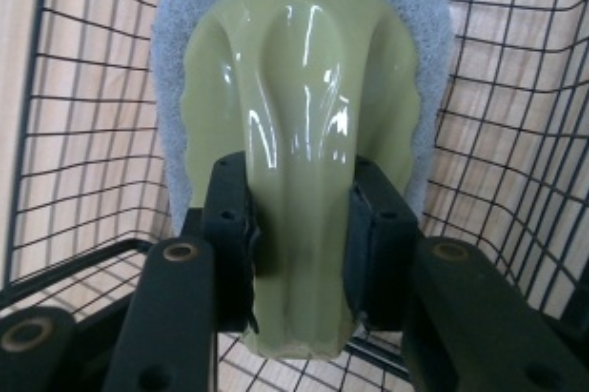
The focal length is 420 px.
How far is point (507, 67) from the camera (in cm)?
14.0
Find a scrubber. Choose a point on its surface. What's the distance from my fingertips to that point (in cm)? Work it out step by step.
Where the fingertips would meet: pixel (285, 191), depth ≈ 11.4 cm
Scrubber: pixel (302, 39), depth ≈ 8.5 cm
Ahead = object depth − fingertip depth = 8.5 − 11.4 = -2.9 cm
Right of the fingertips ≈ 0.1 cm
Down from the fingertips ≈ -3.3 cm
Straight-line distance = √(ahead² + right² + down²) = √((-2.9)² + 0.1² + (-3.3)²) = 4.4 cm
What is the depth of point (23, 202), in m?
0.25
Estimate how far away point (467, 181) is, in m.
0.15
